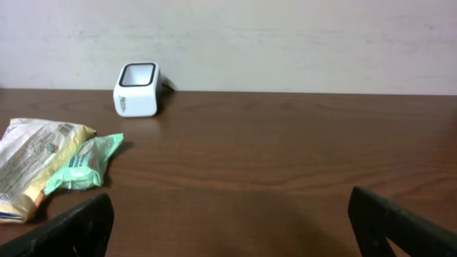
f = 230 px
### If this scene were split into depth-ordered layers for compositing, would the layer for the white barcode scanner @ column 138, row 86 sit below the layer for the green packet @ column 80, row 175?
A. no B. yes
B

### Gust hitting the yellow snack bag @ column 40, row 142 on its outward-facing side: would it move left or right in the photo?
A. left B. right
B

### Suppose a sound pulse were emitted from the camera. Which would it hit sooner, the white barcode scanner @ column 138, row 86 or the green packet @ column 80, row 175?
A. the green packet B. the white barcode scanner
A

### A caption banner slides in from one edge of the photo. From which edge, bottom or top, must it come to cover the green packet @ column 80, row 175 before the white barcode scanner @ column 138, row 86?
A. top B. bottom
B

### Which edge of the image, right or left, is the gripper closer to than the green packet @ column 80, row 175 is?
A. right B. left
A

